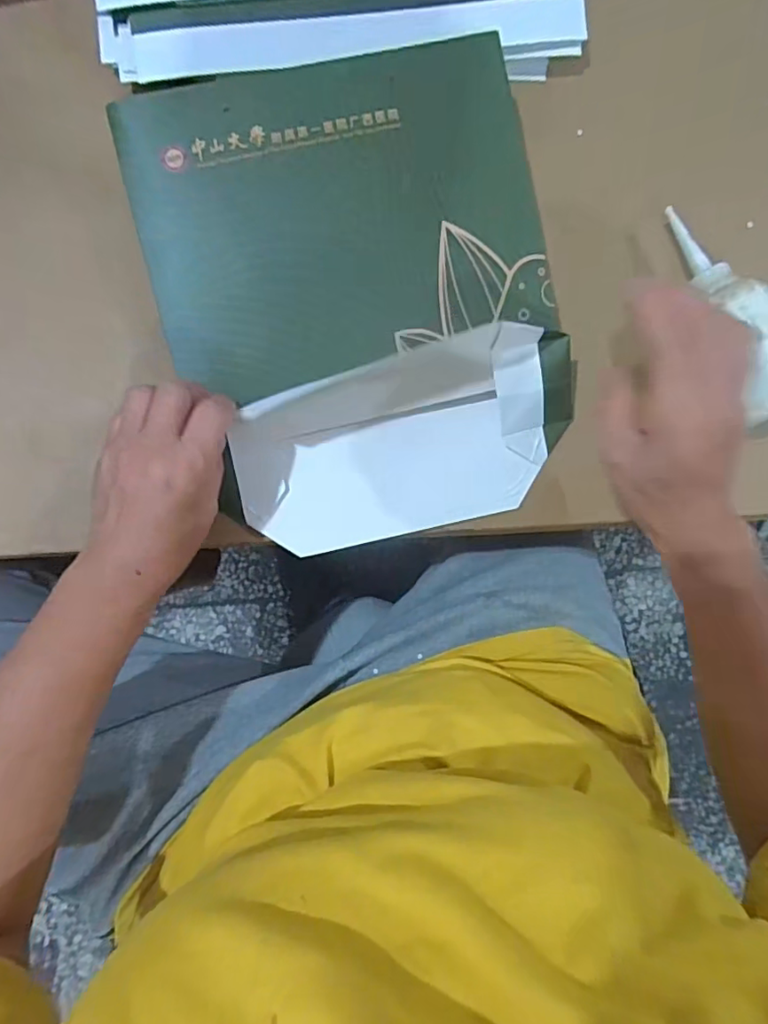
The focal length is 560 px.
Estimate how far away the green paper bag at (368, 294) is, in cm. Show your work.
Endpoints: (304, 67), (405, 535)
Real size ≈ 32.9 cm
Size in pixels = √((405 − 304)² + (535 − 67)²) = 479 px
Distance = focal length × real size ÷ size in pixels = 560 × 32.9 ÷ 479 = 38.5 cm
